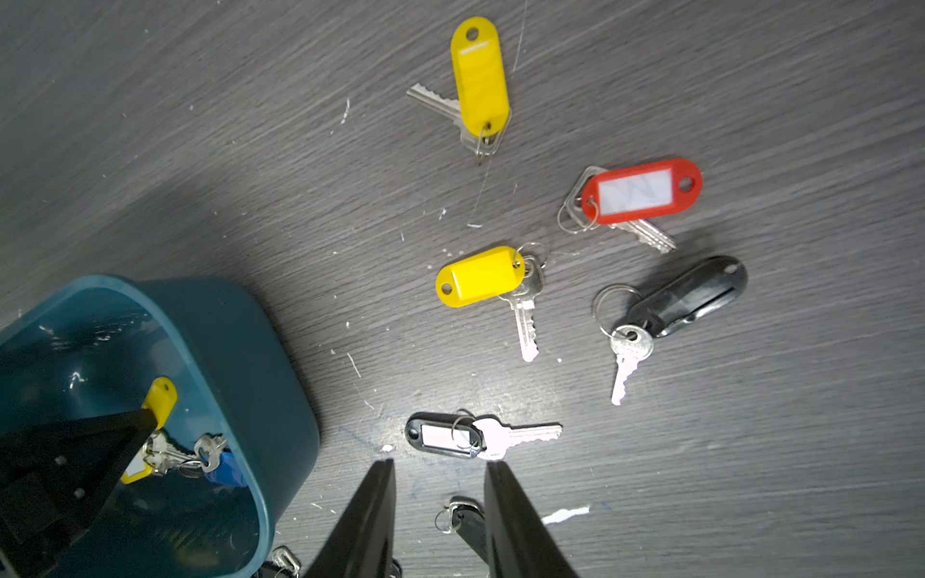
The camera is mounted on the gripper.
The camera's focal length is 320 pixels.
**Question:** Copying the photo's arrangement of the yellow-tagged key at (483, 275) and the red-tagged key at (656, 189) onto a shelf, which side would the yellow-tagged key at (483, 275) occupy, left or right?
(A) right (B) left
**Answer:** B

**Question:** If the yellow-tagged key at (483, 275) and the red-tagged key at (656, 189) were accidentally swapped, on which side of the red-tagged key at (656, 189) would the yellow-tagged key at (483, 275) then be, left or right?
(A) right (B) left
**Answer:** A

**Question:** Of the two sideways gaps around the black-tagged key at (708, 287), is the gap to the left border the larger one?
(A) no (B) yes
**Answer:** B

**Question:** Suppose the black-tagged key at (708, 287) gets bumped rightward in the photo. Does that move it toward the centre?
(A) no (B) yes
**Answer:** A

